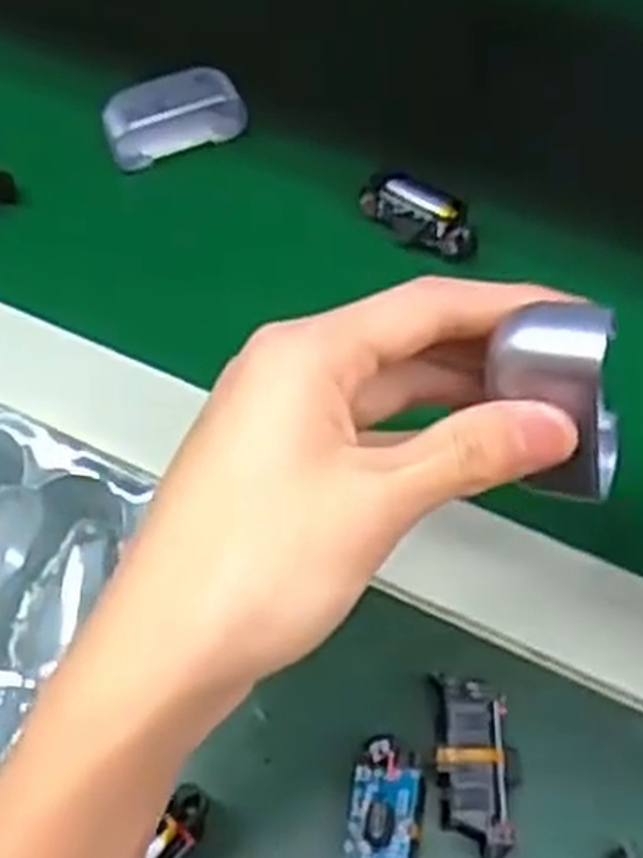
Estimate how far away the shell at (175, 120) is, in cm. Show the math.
Edges: (105, 137), (239, 92)
Actual span ≈ 6.2 cm
Span in pixels = √((239 − 105)² + (137 − 92)²) = 141 px
Focal length ≈ 1140 px
Depth = focal length × actual span ÷ span in pixels = 1140 × 6.2 ÷ 141 = 50.1 cm
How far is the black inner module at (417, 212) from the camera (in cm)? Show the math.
Edges: (360, 190), (477, 243)
Actual span ≈ 5.2 cm
Span in pixels = √((477 − 360)² + (243 − 190)²) = 128 px
Depth = focal length × actual span ÷ span in pixels = 1140 × 5.2 ÷ 128 = 46.3 cm
